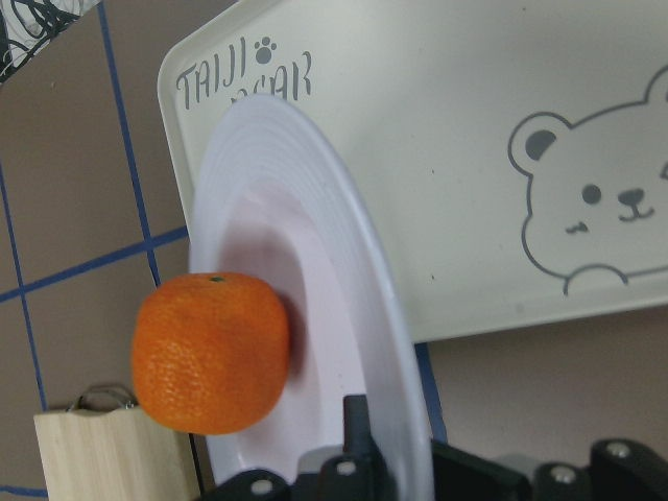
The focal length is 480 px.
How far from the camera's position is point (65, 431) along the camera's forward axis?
0.516m

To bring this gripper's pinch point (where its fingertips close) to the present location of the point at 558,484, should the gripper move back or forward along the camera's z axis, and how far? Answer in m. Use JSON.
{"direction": "back", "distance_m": 0.058}

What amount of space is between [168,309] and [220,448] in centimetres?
9.1

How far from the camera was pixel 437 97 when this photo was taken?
297mm

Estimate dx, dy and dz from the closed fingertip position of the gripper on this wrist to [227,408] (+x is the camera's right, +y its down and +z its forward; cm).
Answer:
(-5.6, 0.4, 3.2)

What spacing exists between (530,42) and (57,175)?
0.479 meters

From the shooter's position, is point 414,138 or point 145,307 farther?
point 414,138

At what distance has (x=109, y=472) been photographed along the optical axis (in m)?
0.479

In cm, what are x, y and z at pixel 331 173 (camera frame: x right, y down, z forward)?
(-0.2, -1.9, 12.7)

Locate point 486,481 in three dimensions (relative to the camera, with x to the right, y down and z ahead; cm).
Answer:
(3.2, 5.2, 10.6)

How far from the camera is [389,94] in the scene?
313 millimetres

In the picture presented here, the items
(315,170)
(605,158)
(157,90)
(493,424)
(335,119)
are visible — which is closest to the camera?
(315,170)

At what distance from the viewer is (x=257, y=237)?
22.0cm

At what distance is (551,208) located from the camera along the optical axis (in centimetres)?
26.7

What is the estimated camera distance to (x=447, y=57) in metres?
0.293

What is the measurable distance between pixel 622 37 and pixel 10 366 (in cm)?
69.6

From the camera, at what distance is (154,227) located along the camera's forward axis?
0.438 m

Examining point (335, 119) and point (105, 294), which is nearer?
point (335, 119)

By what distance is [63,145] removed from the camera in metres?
0.506

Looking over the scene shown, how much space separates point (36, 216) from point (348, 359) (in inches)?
20.09

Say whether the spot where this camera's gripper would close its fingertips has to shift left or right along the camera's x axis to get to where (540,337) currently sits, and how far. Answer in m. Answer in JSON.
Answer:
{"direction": "right", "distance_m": 0.103}

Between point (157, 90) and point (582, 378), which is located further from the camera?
point (157, 90)

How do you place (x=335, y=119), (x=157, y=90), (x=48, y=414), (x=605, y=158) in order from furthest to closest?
(x=48, y=414), (x=157, y=90), (x=335, y=119), (x=605, y=158)

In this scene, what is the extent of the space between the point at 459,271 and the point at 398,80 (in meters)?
0.128

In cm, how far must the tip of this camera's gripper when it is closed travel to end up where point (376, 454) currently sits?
3.8

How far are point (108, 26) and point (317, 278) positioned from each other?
0.409 m

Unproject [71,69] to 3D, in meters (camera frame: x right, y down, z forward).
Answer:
(-0.276, -0.182, 0.492)
